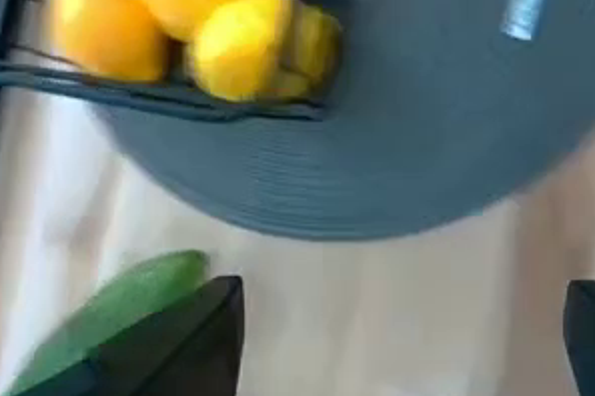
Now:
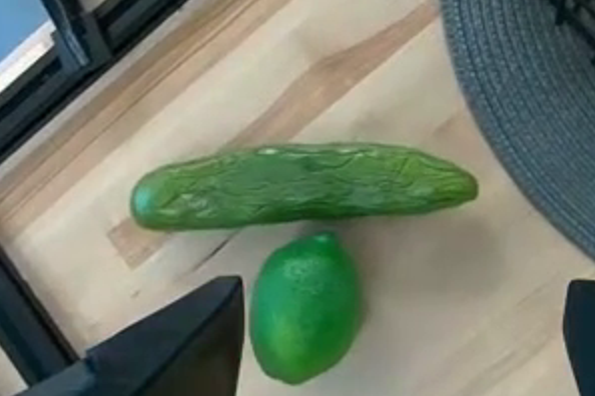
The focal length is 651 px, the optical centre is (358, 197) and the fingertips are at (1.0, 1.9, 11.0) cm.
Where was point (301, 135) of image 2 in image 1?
[94, 292]
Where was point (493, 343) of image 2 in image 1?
[313, 355]
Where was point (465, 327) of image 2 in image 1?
[286, 358]
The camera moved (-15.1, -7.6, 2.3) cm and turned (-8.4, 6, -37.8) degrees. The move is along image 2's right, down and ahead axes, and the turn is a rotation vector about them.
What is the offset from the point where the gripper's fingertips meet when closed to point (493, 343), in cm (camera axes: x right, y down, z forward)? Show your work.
Same point in image 1: (313, 355)
Lens distortion: small
Without the rotation = (313, 355) rotated by (8.4, -6, 37.8) degrees = (192, 183)
Disparity in x = 192 - 493 = -301 px
Pixels from centre = 192 - 358 = -166 px
Depth = (focal length * move right - pixels from centre * move ahead) / disparity = (651 * (-15.1) - (-166) * 2.3) / (-301) = (-9830.1 - (-381.8)) / (-301) = -9448.3 / (-301) = 31.4 cm
Right of the camera = (x - centre x) * depth / focal length = (493 - 358) * 31.4 / 651 = 6.5 cm
Down from the camera = (y - centre y) * depth / focal length = (343 - 197) * 31.4 / 651 = 7.0 cm
Offset = (right, down, depth) - fingertips = (6.5, 7.0, 31.4) - (1.0, 1.9, 11.0) = (5.5, 5.1, 20.4) cm
Between the fingers? no
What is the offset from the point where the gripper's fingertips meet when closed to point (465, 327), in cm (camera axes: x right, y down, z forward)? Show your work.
Same point in image 1: (286, 358)
Lens distortion: small
Without the rotation = (286, 358) rotated by (8.4, -6, 37.8) degrees = (168, 169)
Disparity in x = 168 - 465 = -297 px
Pixels from centre = 168 - 358 = -190 px
Depth = (focal length * move right - pixels from centre * move ahead) / disparity = (651 * (-15.1) - (-190) * 2.3) / (-297) = (-9830.1 - (-437)) / (-297) = -9393.1 / (-297) = 31.6 cm
Right of the camera = (x - centre x) * depth / focal length = (465 - 358) * 31.6 / 651 = 5.2 cm
Down from the camera = (y - centre y) * depth / focal length = (327 - 197) * 31.6 / 651 = 6.3 cm
Offset = (right, down, depth) - fingertips = (5.2, 6.3, 31.6) - (1.0, 1.9, 11.0) = (4.2, 4.4, 20.6) cm
Between the fingers? no
